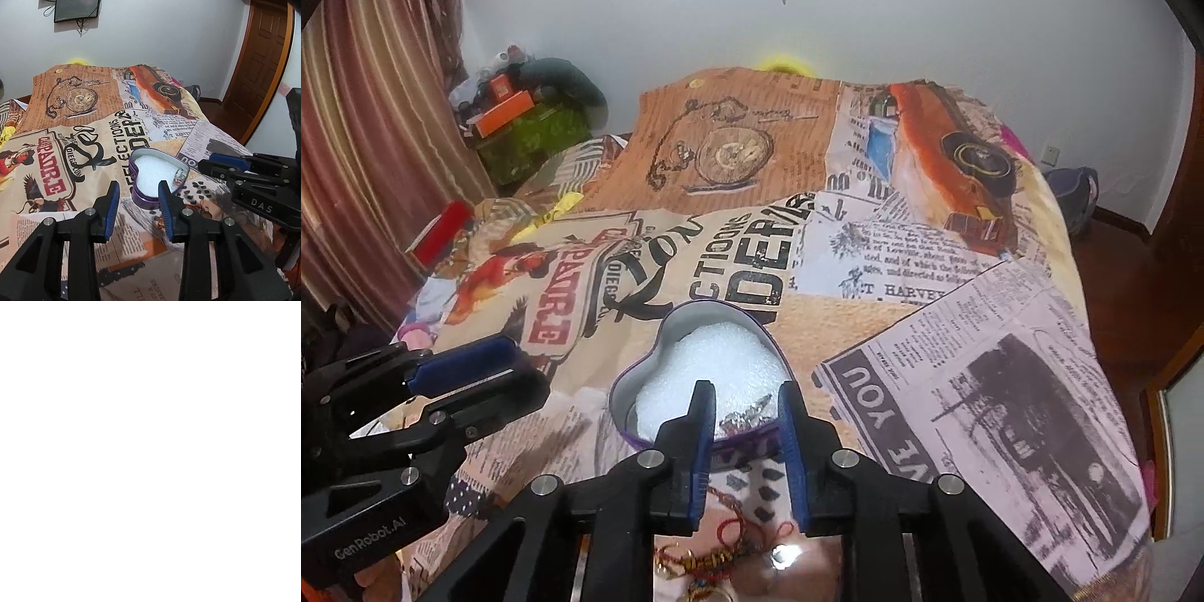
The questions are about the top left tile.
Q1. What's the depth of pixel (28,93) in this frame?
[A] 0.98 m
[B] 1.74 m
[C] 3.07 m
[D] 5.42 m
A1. [A]

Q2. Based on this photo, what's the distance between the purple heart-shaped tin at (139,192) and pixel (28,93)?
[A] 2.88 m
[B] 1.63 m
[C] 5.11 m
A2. [B]

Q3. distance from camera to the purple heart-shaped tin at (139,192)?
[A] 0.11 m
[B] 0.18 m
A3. [B]

